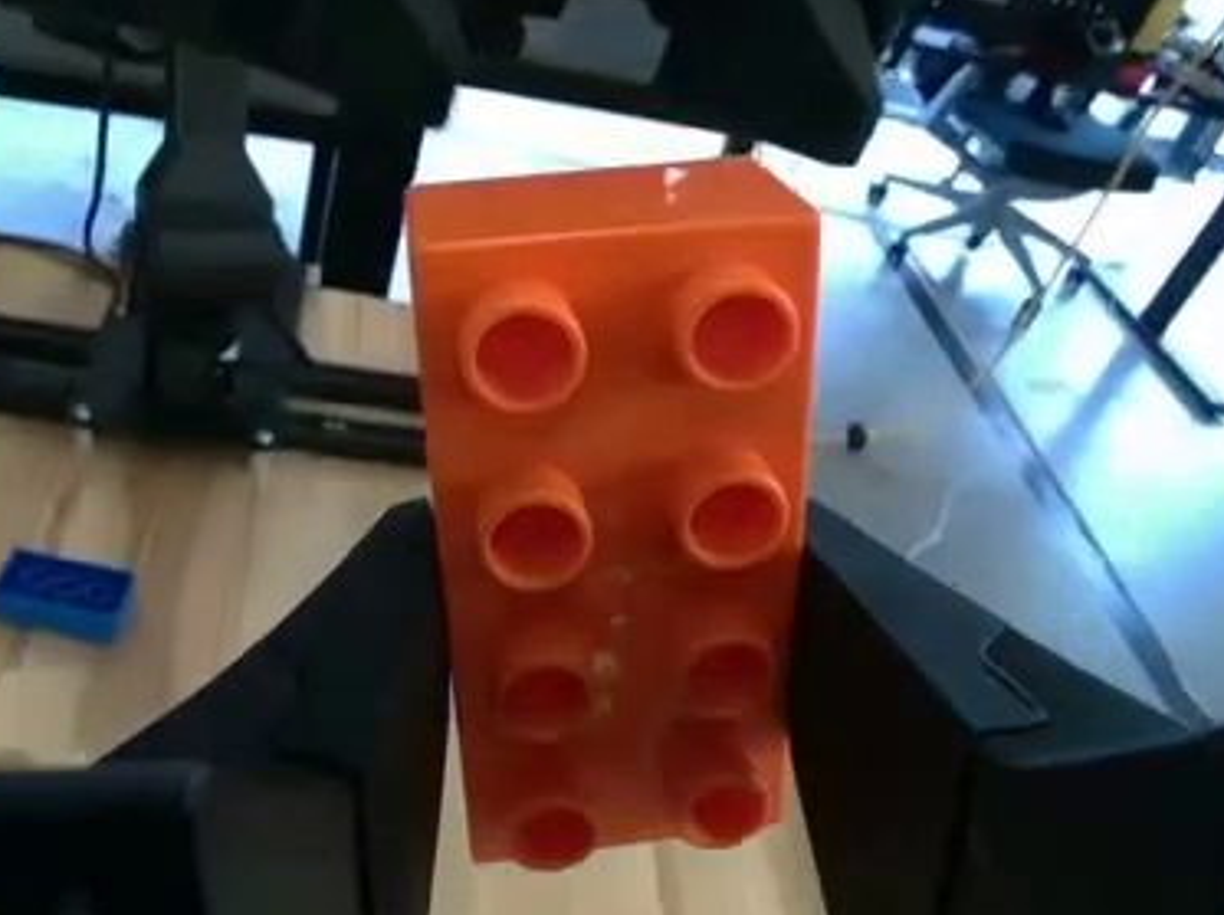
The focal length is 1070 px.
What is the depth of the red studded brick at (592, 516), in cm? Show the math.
Physical span ≈ 3.1 cm
Endpoints: (437, 530), (803, 499)
Span in pixels = √((803 − 437)² + (530 − 499)²) = 367 px
Distance from the camera = focal length × physical span / span in pixels = 1070 × 3.1 / 367 = 9.0 cm
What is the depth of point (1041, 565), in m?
2.22
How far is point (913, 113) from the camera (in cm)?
326.8
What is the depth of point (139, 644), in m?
0.54
